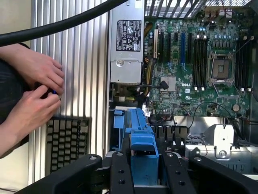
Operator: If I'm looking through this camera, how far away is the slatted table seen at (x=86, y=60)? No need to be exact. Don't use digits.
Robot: fifty centimetres
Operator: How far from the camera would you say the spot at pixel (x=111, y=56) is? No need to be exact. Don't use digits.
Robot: thirty-three centimetres
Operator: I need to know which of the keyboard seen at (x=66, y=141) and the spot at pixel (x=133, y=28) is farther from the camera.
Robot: the keyboard seen at (x=66, y=141)
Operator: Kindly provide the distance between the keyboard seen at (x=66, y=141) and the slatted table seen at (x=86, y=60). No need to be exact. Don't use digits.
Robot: twenty-six centimetres
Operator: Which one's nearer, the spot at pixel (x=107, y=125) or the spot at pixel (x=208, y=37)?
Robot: the spot at pixel (x=107, y=125)
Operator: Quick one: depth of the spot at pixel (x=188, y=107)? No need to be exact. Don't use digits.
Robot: forty-eight centimetres
